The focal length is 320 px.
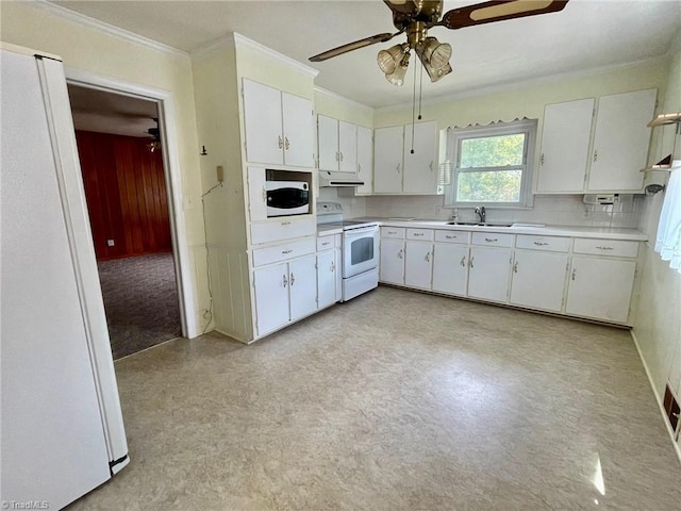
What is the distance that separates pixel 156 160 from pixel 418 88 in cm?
582

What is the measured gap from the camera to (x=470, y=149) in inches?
167

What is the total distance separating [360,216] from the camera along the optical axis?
16.7 feet

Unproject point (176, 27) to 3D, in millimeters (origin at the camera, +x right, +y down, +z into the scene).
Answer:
(-1165, -1618, 2275)

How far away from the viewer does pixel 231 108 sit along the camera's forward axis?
257 centimetres

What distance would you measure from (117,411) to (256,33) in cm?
260

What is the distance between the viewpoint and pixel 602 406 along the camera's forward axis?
2.04 meters

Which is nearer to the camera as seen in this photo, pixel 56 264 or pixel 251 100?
pixel 56 264

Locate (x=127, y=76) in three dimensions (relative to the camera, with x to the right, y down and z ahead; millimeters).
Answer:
(-1598, -1343, 2404)

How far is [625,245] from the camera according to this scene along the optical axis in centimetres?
295

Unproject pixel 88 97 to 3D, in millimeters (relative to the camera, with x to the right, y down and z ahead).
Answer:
(-2936, -1843, 3744)

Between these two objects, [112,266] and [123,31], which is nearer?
[123,31]

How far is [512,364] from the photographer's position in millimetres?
2537

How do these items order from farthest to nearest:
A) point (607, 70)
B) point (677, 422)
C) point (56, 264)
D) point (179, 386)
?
point (607, 70), point (179, 386), point (677, 422), point (56, 264)

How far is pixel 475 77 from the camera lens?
3375 millimetres

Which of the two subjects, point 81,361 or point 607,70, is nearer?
point 81,361

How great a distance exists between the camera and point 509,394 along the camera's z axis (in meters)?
2.17

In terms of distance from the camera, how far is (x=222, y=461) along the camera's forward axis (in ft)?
5.41

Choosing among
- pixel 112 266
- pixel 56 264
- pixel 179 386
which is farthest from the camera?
pixel 112 266

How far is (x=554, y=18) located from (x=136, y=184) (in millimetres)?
7298

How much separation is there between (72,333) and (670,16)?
4016 millimetres

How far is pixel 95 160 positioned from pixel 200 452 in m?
6.49

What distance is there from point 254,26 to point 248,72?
1.14 ft
